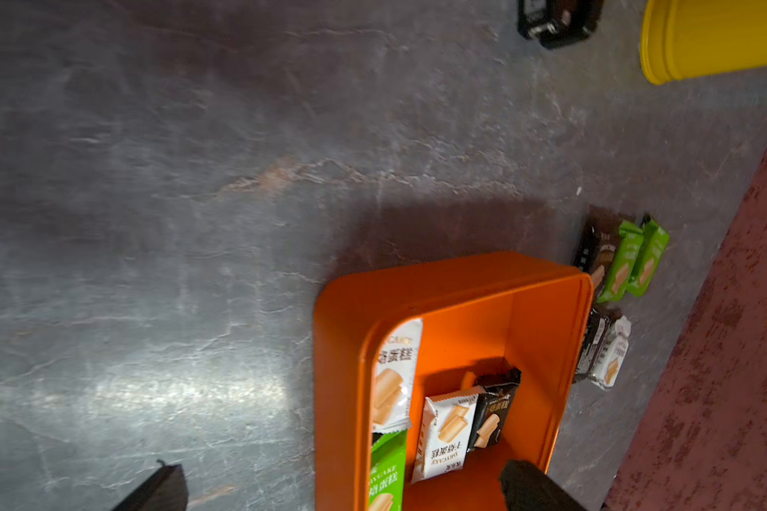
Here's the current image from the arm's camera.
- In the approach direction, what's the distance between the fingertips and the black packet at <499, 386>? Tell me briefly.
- 15.1 cm ahead.
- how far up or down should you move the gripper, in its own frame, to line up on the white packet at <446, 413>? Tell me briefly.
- The gripper should go 10.4 cm down.
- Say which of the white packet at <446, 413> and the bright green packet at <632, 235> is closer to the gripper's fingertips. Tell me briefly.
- The answer is the white packet.
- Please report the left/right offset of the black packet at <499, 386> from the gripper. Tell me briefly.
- It's 12.7 cm right.
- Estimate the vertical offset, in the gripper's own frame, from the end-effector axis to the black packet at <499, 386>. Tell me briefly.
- Shift 10.3 cm down.
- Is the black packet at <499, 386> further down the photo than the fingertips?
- No.
